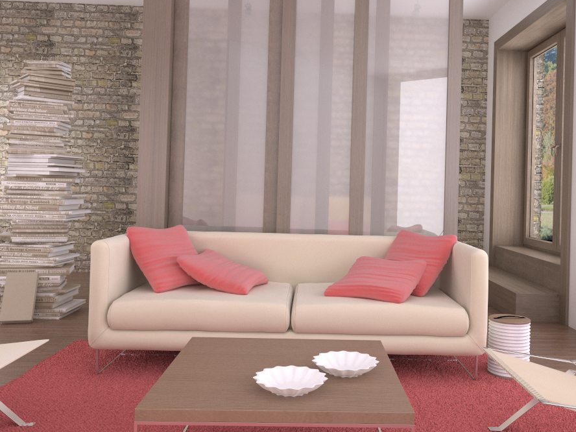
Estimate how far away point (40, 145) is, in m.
4.792
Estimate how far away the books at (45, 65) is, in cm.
482.1
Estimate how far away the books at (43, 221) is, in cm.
476.3
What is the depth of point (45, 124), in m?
4.788
